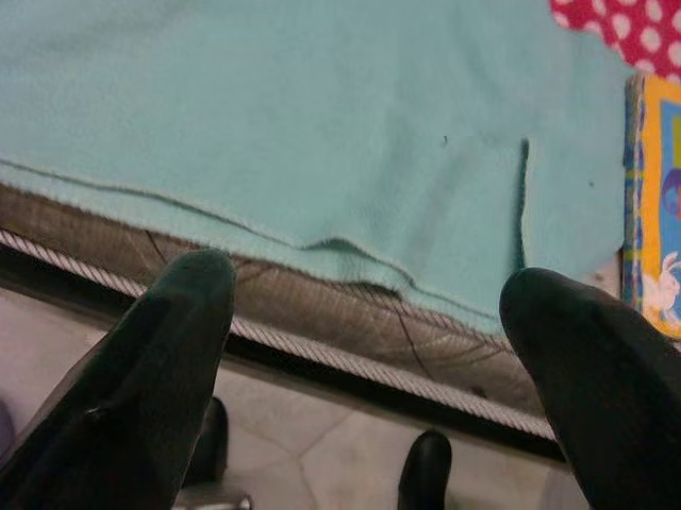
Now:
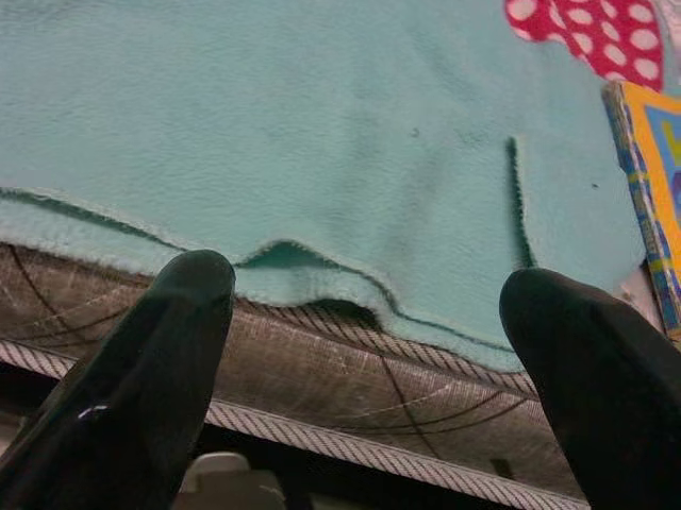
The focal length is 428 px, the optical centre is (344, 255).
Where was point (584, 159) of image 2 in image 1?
[589, 157]
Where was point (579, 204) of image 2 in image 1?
[574, 200]
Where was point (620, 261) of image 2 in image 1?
[598, 250]
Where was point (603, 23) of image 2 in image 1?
[648, 3]
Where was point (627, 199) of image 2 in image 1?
[619, 194]
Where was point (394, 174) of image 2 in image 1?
[422, 175]
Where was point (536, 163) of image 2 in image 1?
[544, 162]
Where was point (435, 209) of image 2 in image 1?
[452, 206]
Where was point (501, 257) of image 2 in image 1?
[498, 248]
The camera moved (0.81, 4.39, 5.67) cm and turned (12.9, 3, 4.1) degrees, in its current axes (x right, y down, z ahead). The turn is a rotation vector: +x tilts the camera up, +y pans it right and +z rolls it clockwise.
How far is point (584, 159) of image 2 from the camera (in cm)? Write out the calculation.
Same point in image 1: (589, 157)
Lens distortion: small
Corrected for the turn = (589, 157) rotated by (-12.9, -3, -4.1) degrees = (550, 241)
Disparity in y = 241 - 159 = 82 px
Pixels from centre = 241 - 255 = -14 px
Depth = (focal length * move down - pixels from centre * move ahead) / disparity = (428 * 4.39 - (-14) * 5.67) / 82 = (1878.92 - (-79.38)) / 82 = 1958.3 / 82 = 23.9 cm
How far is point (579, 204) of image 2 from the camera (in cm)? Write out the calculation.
Same point in image 1: (574, 200)
Lens distortion: small
Corrected for the turn = (574, 200) rotated by (-12.9, -3, -4.1) degrees = (543, 282)
Disparity in y = 282 - 204 = 78 px
Pixels from centre = 282 - 255 = 27 px
Depth = (focal length * move down - pixels from centre * move ahead) / disparity = (428 * 4.39 - 27 * 5.67) / 78 = (1878.92 - 153.09) / 78 = 1725.83 / 78 = 22.1 cm
